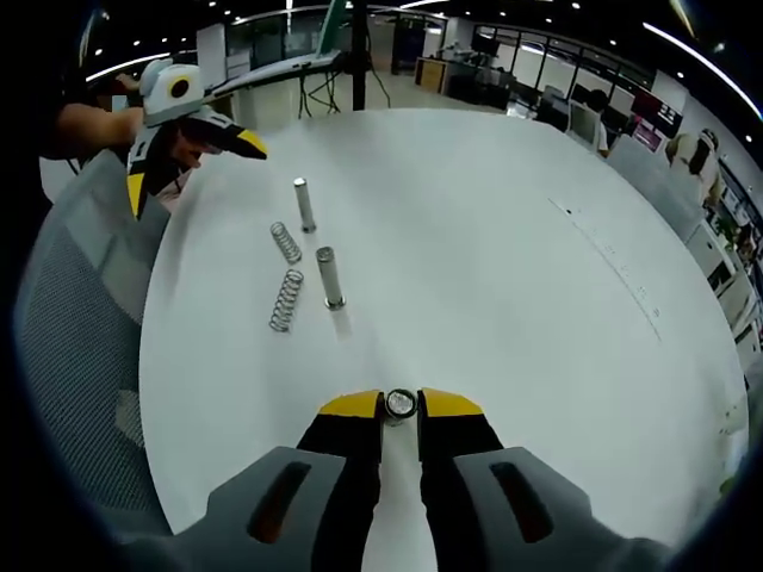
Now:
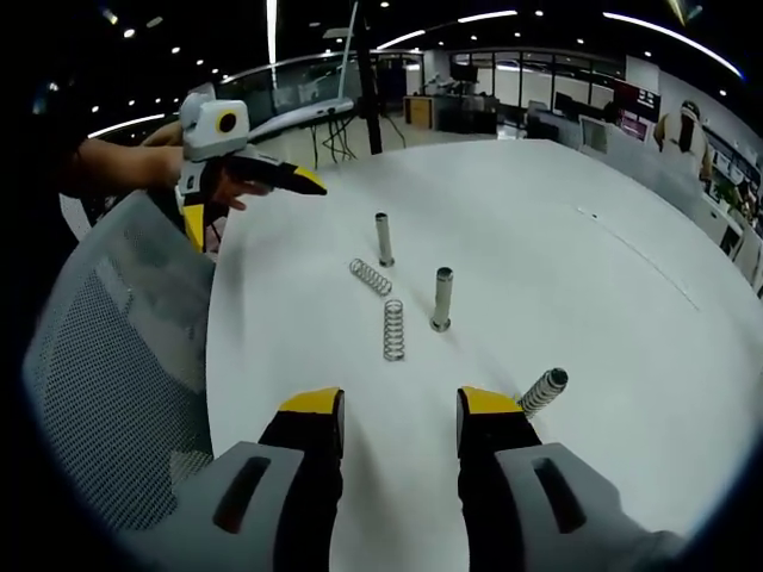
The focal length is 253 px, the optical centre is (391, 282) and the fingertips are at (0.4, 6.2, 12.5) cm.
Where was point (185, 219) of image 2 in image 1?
[128, 188]
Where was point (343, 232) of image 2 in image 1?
[285, 193]
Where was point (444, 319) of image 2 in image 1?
[336, 298]
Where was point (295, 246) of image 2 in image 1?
[241, 203]
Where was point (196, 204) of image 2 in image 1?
[138, 173]
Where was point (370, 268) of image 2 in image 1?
[287, 233]
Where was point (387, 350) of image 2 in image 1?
[275, 320]
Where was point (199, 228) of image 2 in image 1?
[136, 197]
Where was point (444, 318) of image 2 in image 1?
[336, 297]
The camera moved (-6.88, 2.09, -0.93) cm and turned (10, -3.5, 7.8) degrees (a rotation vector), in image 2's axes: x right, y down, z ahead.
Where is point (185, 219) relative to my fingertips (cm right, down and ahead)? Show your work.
Match in image 1: (128, 188)
Lens distortion: too large to triangulate
Depth ≈ 15.8 cm
Right of the camera ≈ -17.6 cm
Down from the camera ≈ -5.3 cm
From the fingertips = (right, down, depth) - fingertips = (-17.6, -5.3, 15.8) - (0.4, 6.2, 12.5) = (-18.0, -11.5, 3.3) cm
Would closing now pinch that exact spot? no
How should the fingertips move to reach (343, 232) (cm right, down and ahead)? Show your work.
Match in image 1: (285, 193)
Lens distortion: too large to triangulate
Depth ≈ 32.8 cm
Right of the camera = (x - centre x) * depth / focal length = (343 - 391) * 32.8 / 253 = -6.2 cm
Down from the camera = (y - centre y) * depth / focal length = (232 - 282) * 32.8 / 253 = -6.5 cm
From the fingertips = (right, down, depth) - fingertips = (-6.2, -6.5, 32.8) - (0.4, 6.2, 12.5) = (-6.6, -12.7, 20.3) cm
Would closing now pinch that exact spot? no
